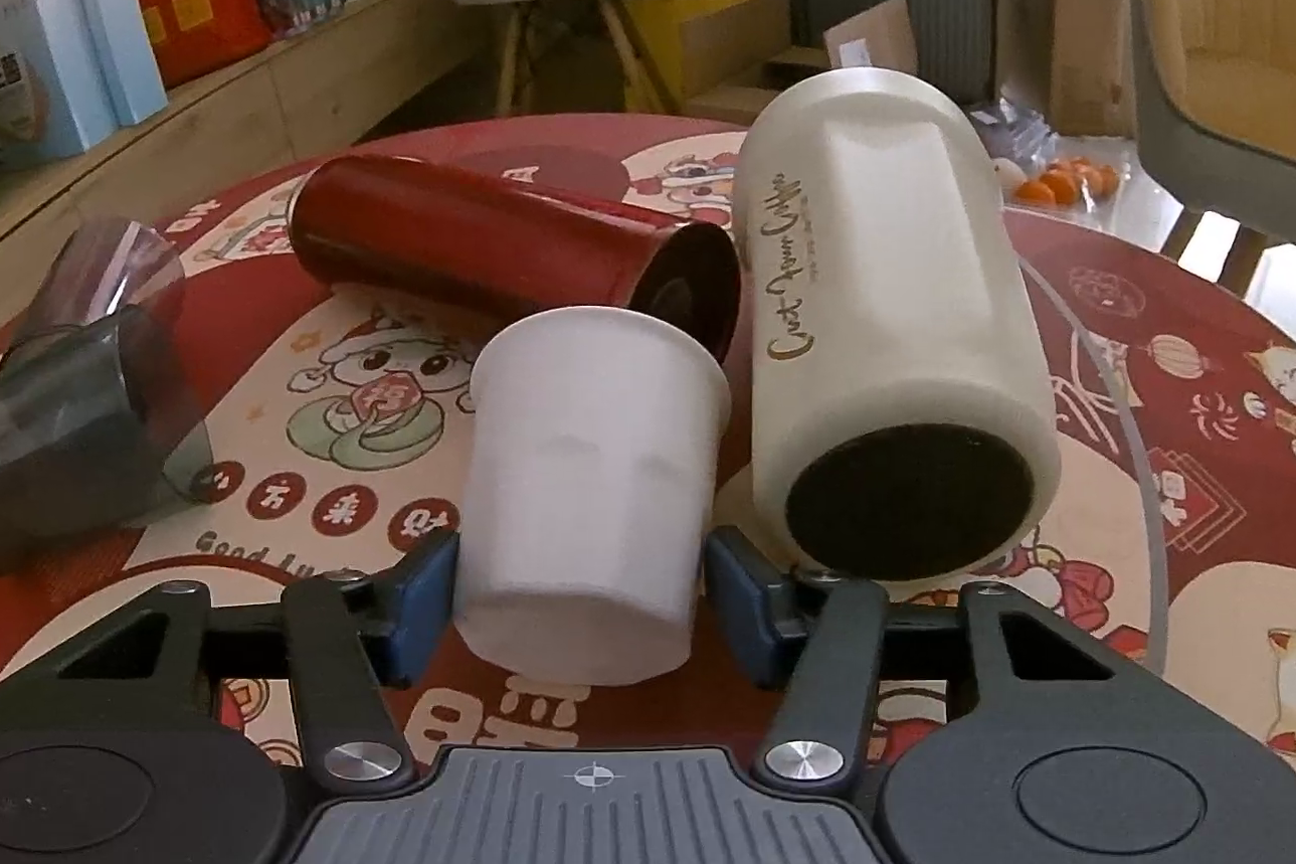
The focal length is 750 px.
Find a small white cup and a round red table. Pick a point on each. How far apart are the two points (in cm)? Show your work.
Small white cup: pixel (586, 497), depth ~ 14.0 cm
Round red table: pixel (1225, 467), depth ~ 23.9 cm
Gap across the image ~ 27.9 cm
Depth gap = 23.9 - 14.0 = 9.9 cm
Distance = sqrt(gap across the image**2 + depth gap**2) = sqrt(27.9**2 + 9.9**2) = 29.6 cm
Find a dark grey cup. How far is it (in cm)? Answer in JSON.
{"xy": [57, 437], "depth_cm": 18.3}
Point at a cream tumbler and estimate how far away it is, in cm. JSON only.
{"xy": [883, 326], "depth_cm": 14.3}
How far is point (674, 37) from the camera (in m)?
1.463
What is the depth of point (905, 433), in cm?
13.6
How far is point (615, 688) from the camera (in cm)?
16.1
